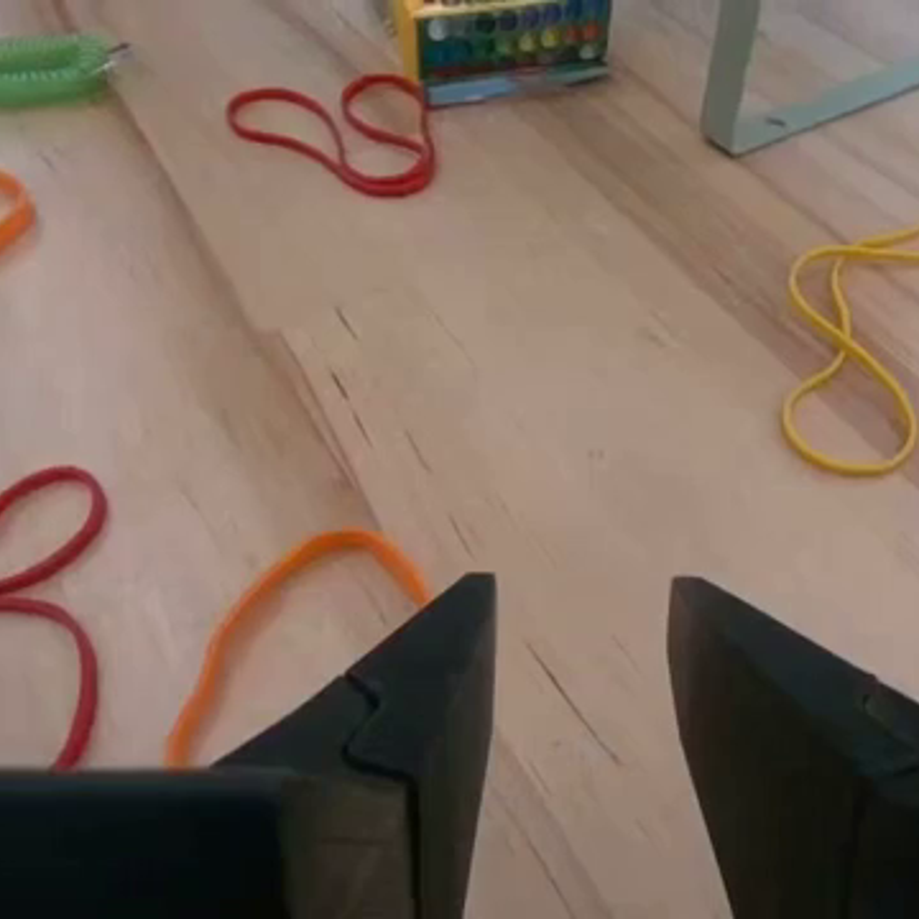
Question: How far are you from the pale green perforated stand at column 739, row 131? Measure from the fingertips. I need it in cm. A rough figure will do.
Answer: approx 22 cm

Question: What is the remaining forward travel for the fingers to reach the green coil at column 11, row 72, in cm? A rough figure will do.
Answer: Still 23 cm.

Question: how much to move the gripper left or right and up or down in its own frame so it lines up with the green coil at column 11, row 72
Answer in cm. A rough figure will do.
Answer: It's 19 cm to the left and 8 cm up.

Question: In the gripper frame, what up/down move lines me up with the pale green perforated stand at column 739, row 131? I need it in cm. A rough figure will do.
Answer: The gripper should go 6 cm up.

